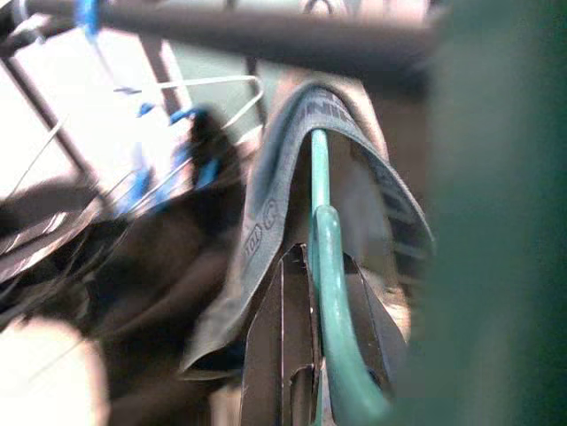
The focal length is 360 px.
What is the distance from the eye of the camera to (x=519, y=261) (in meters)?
0.055

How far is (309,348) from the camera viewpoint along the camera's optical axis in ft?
0.205

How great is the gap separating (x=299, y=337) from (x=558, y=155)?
5.1cm

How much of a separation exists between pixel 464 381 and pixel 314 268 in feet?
0.117

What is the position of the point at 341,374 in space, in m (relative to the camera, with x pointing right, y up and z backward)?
(0.011, -0.030, -0.065)

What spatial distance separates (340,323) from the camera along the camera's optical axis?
0.218ft

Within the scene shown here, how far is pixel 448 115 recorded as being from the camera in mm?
61

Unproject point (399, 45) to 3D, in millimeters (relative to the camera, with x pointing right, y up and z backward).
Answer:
(26, 36, -79)

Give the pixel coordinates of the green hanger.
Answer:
(323, 267)

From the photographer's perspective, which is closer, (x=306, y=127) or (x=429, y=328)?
(x=429, y=328)

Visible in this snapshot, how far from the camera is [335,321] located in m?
0.067

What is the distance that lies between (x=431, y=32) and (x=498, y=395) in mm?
64

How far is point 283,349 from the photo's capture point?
0.062 metres

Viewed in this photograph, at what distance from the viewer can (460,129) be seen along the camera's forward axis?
2.35 inches

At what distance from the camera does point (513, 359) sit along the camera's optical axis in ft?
0.179

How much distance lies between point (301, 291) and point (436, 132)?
1.57 inches

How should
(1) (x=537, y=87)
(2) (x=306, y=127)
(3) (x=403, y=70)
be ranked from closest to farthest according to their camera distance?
1. (1) (x=537, y=87)
2. (3) (x=403, y=70)
3. (2) (x=306, y=127)

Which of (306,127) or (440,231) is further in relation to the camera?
(306,127)
